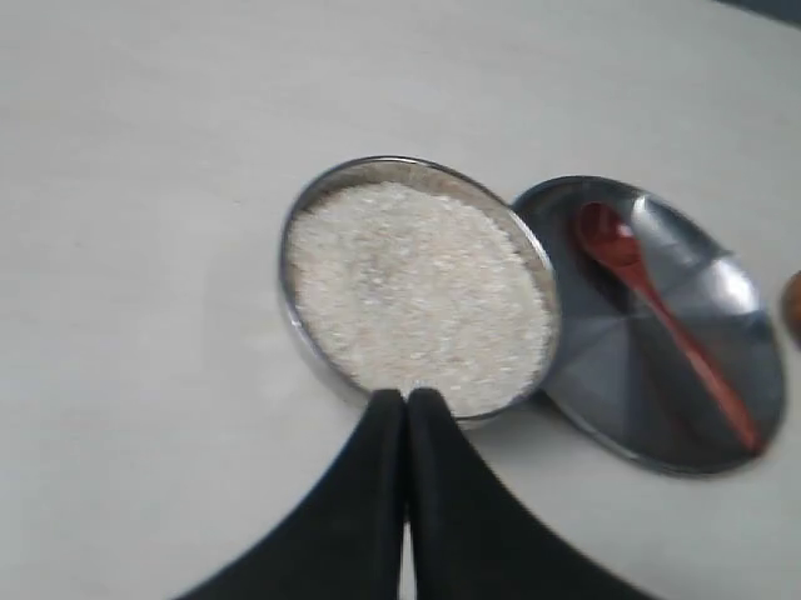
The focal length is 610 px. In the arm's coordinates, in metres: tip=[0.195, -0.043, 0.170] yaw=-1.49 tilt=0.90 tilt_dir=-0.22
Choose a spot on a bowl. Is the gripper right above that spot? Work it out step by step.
Bowl: at (285, 268)
Going straight down, the gripper lands at: (256, 527)
Offset right in the picture: about -0.007 m (as if seen from straight overhead; perspective puts the point's pixel right of the landing spot)
Offset up in the picture: about 0.096 m
Picture right, in the arm's axes = (cos(yaw), sin(yaw)) = (cos(-1.49), sin(-1.49)) = (0.081, -0.997)
Picture up, in the arm's axes = (-sin(yaw), cos(yaw)) = (0.997, 0.081)
Move = offset right * picture right + offset up * picture up = -0.007 * (0.081, -0.997) + 0.096 * (0.997, 0.081) = (0.095, 0.015) m
Target = tip + move = (0.195, -0.043) + (0.095, 0.015) = (0.290, -0.028) m
Length of the move = sqrt(0.095^2 + 0.015^2) = 0.096 m
Lined up (within 0.02 m)? 0.096 >= 0.02, so no
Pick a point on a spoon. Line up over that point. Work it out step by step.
Spoon: at (676, 335)
Going straight down, the gripper lands at: (256, 527)
Offset right in the picture: about 0.249 m
Offset up in the picture: about 0.119 m
Picture right, in the arm's axes = (cos(yaw), sin(yaw)) = (cos(-1.49), sin(-1.49)) = (0.081, -0.997)
Picture up, in the arm's axes = (-sin(yaw), cos(yaw)) = (0.997, 0.081)
Move = offset right * picture right + offset up * picture up = 0.249 * (0.081, -0.997) + 0.119 * (0.997, 0.081) = (0.139, -0.239) m
Target = tip + move = (0.195, -0.043) + (0.139, -0.239) = (0.334, -0.282) m
Length of the move = sqrt(0.139^2 + (-0.239)^2) = 0.276 m
Already lined up (within 0.02 m)? 0.276 >= 0.02, so no
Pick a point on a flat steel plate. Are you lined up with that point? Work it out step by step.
Flat steel plate: at (720, 281)
Going straight down, the gripper lands at: (256, 527)
Offset right in the picture: about 0.292 m
Offset up in the picture: about 0.162 m
Picture right, in the arm's axes = (cos(yaw), sin(yaw)) = (cos(-1.49), sin(-1.49)) = (0.081, -0.997)
Picture up, in the arm's axes = (-sin(yaw), cos(yaw)) = (0.997, 0.081)
Move = offset right * picture right + offset up * picture up = 0.292 * (0.081, -0.997) + 0.162 * (0.997, 0.081) = (0.185, -0.278) m
Target = tip + move = (0.195, -0.043) + (0.185, -0.278) = (0.380, -0.321) m
Length of the move = sqrt(0.185^2 + (-0.278)^2) = 0.334 m
Lined up (within 0.02 m)? 0.334 >= 0.02, so no
